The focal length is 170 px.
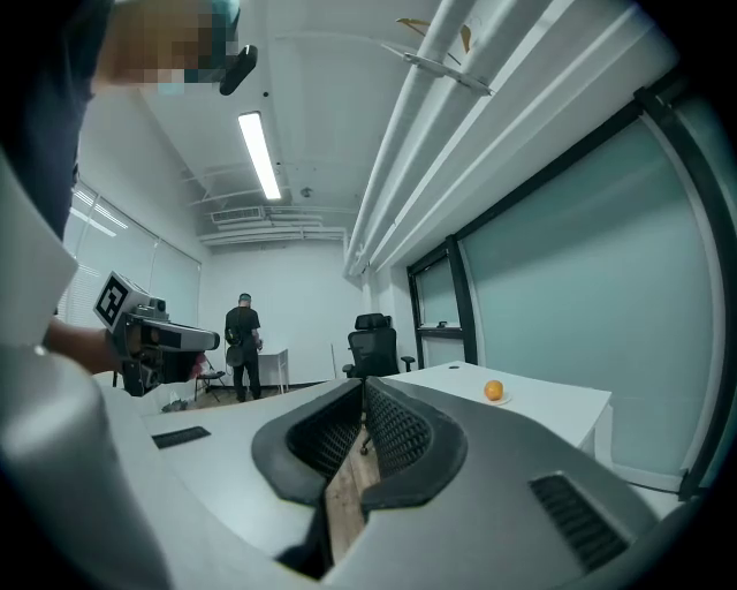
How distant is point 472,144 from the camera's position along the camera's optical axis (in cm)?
75.1

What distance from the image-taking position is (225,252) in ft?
9.438

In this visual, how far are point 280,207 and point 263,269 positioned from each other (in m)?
1.184

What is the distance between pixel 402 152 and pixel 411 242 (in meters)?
0.936

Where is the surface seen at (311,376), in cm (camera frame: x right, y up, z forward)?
(-98.5, -151.9, 287.5)

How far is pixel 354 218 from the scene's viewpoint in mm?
3408

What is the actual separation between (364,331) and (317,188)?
249.2 centimetres

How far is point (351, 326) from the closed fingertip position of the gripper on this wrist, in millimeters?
3197

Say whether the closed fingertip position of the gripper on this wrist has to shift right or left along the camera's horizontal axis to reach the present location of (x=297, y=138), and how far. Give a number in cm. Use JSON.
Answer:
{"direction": "left", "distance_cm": 87.3}

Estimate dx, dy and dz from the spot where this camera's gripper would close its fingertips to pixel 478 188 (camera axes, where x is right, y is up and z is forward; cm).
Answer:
(68.9, 68.2, 75.4)

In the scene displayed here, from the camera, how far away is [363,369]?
171.7 cm

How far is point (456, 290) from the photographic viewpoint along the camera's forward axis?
1497 mm

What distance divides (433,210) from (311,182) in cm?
219.2

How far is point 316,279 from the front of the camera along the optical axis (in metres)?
3.245

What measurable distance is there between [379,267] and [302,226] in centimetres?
154.8

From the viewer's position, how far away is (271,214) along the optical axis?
277.6 cm

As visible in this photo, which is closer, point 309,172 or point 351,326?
point 309,172

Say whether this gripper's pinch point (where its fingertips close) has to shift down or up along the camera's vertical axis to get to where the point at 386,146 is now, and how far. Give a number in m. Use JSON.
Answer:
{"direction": "up", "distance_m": 0.873}

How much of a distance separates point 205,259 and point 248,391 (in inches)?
101.46

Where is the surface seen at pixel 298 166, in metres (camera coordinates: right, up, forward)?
(-1.005, 1.867, 2.172)

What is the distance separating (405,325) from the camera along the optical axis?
230.4 centimetres

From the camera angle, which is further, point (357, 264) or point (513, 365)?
point (357, 264)

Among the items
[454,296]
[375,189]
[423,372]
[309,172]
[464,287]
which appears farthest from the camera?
[309,172]

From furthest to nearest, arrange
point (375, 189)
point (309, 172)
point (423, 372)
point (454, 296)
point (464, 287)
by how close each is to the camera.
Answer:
point (309, 172) → point (454, 296) → point (464, 287) → point (375, 189) → point (423, 372)

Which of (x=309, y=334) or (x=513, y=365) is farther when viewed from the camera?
(x=309, y=334)

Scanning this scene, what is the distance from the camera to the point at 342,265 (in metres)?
3.424

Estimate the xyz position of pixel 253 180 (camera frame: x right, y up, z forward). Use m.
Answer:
(-1.804, 1.790, 2.228)
